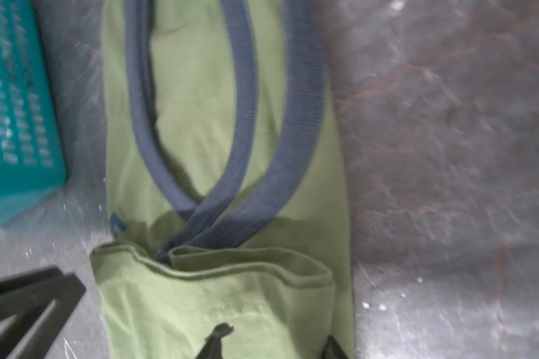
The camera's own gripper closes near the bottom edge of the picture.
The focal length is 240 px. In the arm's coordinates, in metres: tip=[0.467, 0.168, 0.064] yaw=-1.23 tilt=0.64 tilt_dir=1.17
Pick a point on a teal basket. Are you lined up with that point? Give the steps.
Teal basket: at (3, 164)
Going straight down, the gripper lands at: (288, 326)
Error right in the image: about -0.247 m
Error up in the image: about 0.080 m
Image right, in the arm's axes = (cos(yaw), sin(yaw)) = (cos(-1.23), sin(-1.23)) = (0.334, -0.942)
Image up, in the arm's axes = (-sin(yaw), cos(yaw)) = (0.942, 0.334)
Move = error right * image right + error up * image up = -0.247 * (0.334, -0.942) + 0.080 * (0.942, 0.334) = (-0.007, 0.259) m
New position = tip + move = (0.467, 0.168) + (-0.007, 0.259) = (0.460, 0.427) m
Distance to move = sqrt((-0.007)^2 + 0.259^2) = 0.259 m
Lined up (within 0.02 m)? 0.259 >= 0.02, so no
